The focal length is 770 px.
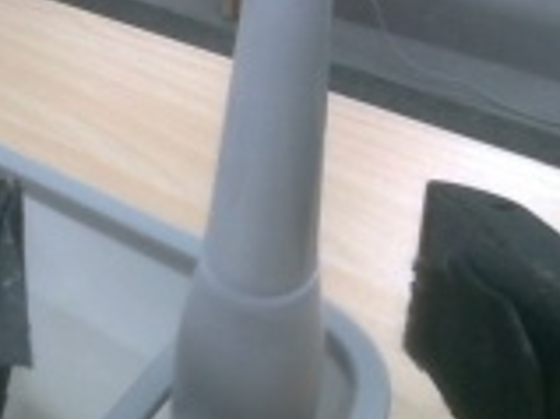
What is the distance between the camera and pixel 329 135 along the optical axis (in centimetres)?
39.5

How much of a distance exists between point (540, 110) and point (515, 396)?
5.442ft

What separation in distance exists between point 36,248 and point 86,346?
3.2cm

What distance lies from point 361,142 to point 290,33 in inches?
12.22

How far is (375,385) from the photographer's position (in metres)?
0.143

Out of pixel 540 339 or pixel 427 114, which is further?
pixel 427 114

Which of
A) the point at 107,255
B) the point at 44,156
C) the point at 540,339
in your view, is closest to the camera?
the point at 540,339

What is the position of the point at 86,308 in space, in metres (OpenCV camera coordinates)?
(-0.051, 0.026, 0.196)

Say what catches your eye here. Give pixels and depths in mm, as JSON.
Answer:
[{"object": "white electric toothbrush", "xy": [262, 272], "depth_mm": 104}]

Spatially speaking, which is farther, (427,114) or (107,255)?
(427,114)

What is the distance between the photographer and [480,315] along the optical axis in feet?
0.289

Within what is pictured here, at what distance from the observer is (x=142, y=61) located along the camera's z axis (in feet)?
1.424

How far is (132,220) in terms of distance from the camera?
0.170 metres

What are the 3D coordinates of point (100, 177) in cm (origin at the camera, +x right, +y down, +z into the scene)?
(-8.5, -1.5, 35.3)

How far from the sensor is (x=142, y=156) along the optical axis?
369mm

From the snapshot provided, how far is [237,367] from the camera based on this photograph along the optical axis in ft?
0.369

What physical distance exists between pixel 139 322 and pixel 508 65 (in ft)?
5.596

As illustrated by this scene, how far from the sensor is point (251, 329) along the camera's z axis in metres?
0.109
